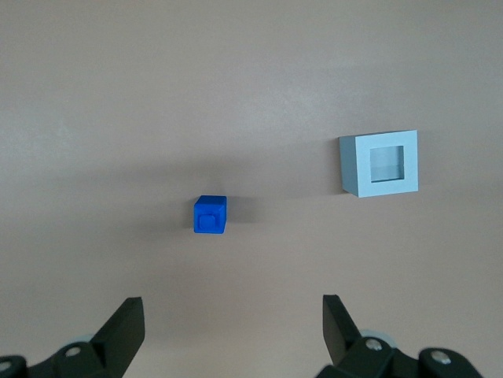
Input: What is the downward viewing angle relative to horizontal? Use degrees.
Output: 80°.
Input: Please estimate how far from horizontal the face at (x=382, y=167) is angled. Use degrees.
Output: 3°.
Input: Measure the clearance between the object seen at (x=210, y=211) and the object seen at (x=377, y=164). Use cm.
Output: 19.2 centimeters.
